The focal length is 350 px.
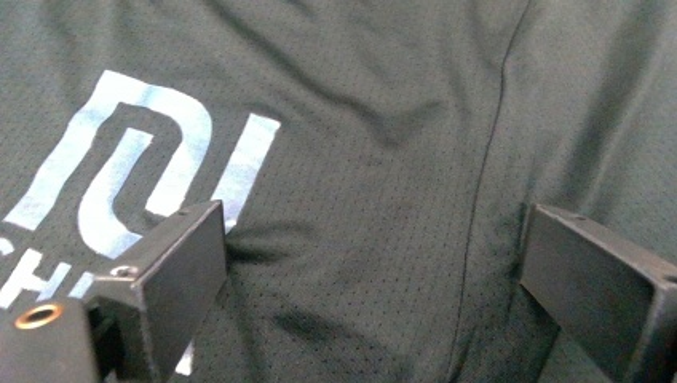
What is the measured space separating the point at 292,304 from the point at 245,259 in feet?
0.070

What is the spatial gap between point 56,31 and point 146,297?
167 mm

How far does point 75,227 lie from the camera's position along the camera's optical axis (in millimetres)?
115

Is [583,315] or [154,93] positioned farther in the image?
[154,93]

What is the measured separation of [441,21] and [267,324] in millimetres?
146

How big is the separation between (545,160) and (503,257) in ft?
0.140

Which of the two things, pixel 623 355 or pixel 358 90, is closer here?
pixel 623 355

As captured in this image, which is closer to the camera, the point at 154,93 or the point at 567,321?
the point at 567,321

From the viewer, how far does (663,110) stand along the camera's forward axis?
127 millimetres

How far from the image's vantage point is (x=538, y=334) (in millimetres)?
93

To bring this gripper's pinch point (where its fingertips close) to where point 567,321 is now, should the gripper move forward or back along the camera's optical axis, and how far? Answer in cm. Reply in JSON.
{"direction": "back", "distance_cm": 3.3}

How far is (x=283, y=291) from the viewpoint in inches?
3.89

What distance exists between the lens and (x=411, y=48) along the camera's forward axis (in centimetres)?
15.5

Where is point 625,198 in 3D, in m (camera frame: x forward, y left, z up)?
(0.112, -0.093, -0.002)

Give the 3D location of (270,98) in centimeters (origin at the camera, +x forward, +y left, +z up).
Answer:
(14.0, 2.7, 3.7)

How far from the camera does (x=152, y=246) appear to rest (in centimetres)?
7.0

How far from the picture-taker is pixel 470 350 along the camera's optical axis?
0.094 meters

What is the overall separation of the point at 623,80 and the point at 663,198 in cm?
5.9

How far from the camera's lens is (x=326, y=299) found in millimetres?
97

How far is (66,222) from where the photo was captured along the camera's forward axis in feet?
0.379

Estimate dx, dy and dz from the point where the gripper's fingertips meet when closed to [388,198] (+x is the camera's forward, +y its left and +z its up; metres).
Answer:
(0.004, -0.008, 0.004)

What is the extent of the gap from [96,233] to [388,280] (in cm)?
9.6

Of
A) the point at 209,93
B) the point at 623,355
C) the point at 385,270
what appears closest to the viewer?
the point at 623,355

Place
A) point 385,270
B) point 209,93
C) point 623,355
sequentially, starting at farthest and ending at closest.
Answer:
point 209,93 → point 385,270 → point 623,355

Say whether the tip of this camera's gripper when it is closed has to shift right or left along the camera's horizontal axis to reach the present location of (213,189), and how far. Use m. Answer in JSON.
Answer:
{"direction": "left", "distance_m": 0.052}

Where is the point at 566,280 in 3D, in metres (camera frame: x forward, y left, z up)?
(0.080, -0.053, -0.021)

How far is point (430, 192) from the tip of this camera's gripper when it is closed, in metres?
0.024
